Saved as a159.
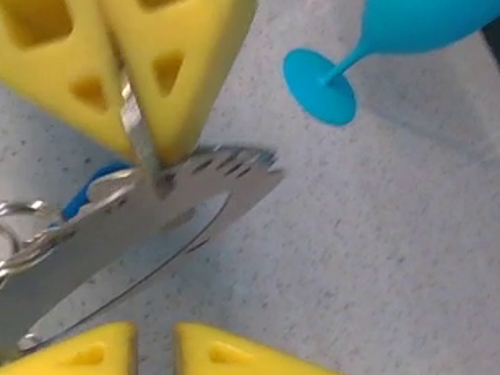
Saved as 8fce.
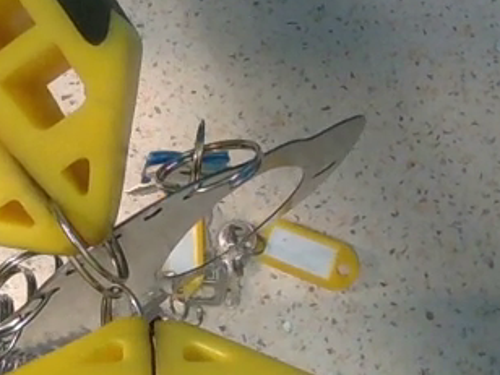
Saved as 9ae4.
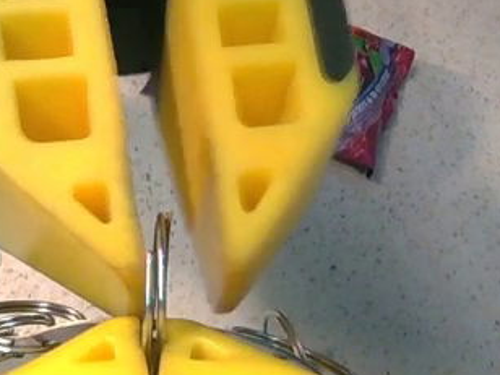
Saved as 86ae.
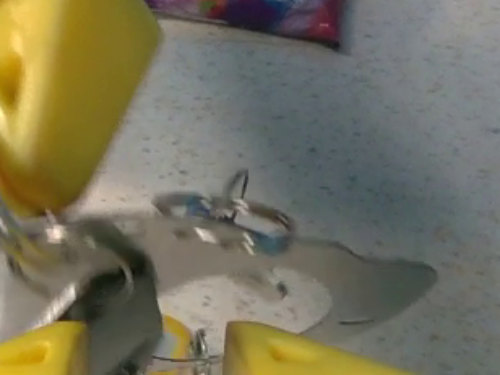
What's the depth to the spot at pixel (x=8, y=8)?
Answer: 74mm
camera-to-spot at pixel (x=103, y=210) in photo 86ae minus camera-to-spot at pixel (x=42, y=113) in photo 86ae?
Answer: 272mm
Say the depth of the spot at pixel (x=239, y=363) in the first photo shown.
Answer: 81mm
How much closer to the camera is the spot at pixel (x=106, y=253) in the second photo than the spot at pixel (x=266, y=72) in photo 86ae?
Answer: 285mm
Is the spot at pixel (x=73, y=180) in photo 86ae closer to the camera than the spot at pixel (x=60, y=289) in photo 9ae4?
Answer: Yes
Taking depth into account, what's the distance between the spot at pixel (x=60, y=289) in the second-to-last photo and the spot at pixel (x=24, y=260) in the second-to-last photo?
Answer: 254mm
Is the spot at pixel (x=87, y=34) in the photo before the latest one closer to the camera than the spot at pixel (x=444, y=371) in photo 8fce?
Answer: Yes
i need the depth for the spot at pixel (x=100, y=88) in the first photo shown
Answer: 96mm
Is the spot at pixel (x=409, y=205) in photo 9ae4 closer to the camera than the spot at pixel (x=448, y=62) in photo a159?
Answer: Yes
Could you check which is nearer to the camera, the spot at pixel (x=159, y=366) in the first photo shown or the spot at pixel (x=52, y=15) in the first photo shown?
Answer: The spot at pixel (x=52, y=15) in the first photo shown
